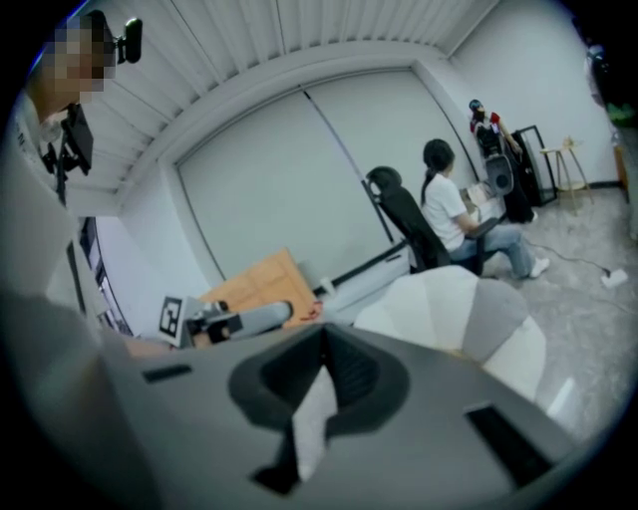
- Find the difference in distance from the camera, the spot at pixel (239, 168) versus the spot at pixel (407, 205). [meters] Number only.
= 0.61
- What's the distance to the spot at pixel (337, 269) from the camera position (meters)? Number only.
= 1.44
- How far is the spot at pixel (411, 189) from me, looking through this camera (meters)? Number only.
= 1.36
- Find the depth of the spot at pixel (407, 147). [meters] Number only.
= 1.31
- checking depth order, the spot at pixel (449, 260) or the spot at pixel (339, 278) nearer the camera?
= spot at pixel (449, 260)
